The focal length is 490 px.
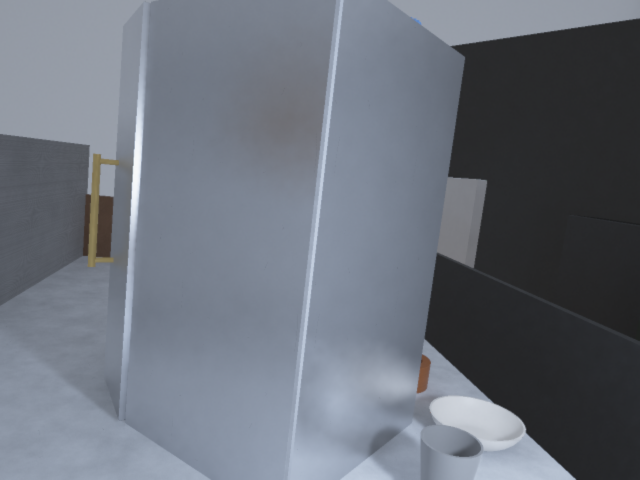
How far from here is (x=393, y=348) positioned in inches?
26.60

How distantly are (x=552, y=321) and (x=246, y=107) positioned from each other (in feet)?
2.85

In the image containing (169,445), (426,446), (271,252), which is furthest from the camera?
(169,445)

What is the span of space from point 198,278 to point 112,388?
0.944 ft

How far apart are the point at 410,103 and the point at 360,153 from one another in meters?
0.12

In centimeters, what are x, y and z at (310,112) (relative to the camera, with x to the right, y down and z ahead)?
(-0.9, -12.3, 47.6)

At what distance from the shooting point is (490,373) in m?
1.31

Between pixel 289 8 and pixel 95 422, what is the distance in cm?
58.8

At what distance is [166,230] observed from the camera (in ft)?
2.02

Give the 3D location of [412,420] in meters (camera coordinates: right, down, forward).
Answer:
(0.148, 0.288, 0.788)

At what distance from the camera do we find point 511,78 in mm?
3928

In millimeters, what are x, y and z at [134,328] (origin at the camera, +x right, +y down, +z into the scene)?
(-250, 119, 664)

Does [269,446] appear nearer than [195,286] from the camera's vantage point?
Yes

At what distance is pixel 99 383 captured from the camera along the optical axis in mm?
794

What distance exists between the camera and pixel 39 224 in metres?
1.29

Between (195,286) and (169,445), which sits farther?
(169,445)

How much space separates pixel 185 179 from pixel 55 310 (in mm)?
725

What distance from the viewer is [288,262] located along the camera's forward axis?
50.1 cm

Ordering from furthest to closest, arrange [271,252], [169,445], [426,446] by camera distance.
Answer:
[169,445], [426,446], [271,252]

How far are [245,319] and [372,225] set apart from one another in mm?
179

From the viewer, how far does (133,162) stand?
641mm

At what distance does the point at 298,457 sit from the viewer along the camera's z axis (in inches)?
20.76
